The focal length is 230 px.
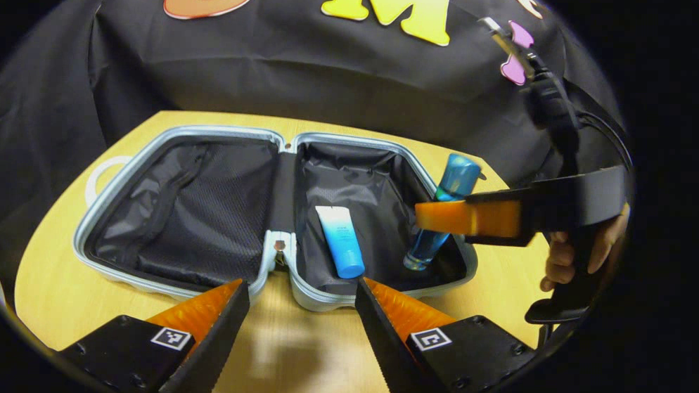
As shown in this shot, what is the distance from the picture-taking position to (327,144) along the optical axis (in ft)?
1.25

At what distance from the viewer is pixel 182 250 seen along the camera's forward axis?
16.3cm

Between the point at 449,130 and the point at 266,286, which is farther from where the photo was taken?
the point at 449,130

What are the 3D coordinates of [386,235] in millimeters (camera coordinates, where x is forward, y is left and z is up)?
(311, -53, -62)

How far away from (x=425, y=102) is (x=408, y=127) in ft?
0.33

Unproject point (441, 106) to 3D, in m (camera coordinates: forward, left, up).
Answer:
(0.580, -0.283, 0.293)

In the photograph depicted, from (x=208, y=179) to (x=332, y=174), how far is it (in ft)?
0.67

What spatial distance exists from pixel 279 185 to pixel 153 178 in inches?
6.93

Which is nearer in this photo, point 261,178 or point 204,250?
point 204,250

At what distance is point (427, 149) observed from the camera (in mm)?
635

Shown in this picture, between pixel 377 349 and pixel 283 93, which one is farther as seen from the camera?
pixel 283 93

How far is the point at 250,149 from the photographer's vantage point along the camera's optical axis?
32.0 cm

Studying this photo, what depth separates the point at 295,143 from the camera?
1.066ft

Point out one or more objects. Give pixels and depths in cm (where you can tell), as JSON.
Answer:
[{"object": "blue-and-white tube", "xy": [341, 241], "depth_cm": 26.4}, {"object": "open suitcase", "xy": [309, 301], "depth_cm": 16.6}, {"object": "table", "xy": [295, 364]}]

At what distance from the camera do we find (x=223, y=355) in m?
0.07

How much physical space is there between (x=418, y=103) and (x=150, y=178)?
640mm

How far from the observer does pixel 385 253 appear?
0.28m

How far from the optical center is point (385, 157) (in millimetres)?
417
